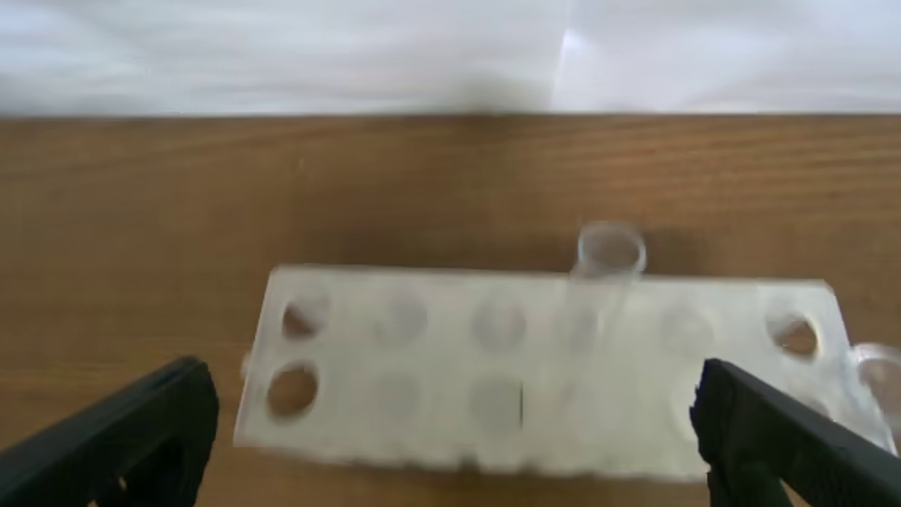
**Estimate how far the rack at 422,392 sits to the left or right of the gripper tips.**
left by 1.2 cm

